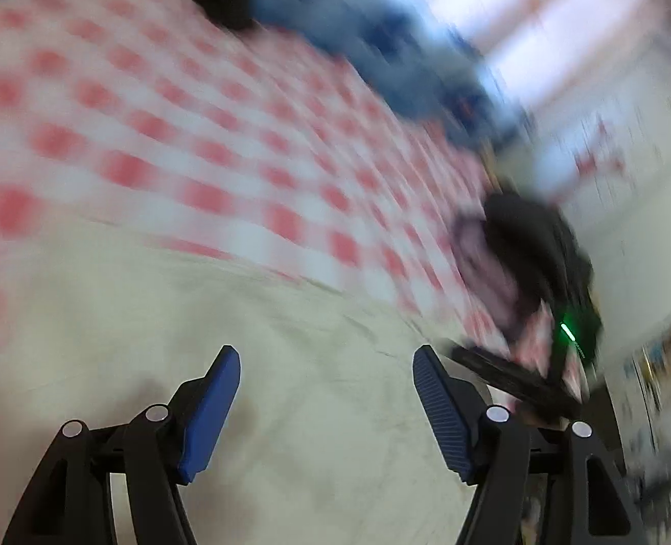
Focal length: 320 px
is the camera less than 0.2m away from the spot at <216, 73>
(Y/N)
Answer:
N.
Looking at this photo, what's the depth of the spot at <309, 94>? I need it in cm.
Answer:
Depth: 69.4cm.
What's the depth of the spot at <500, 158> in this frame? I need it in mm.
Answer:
That's 1499mm.
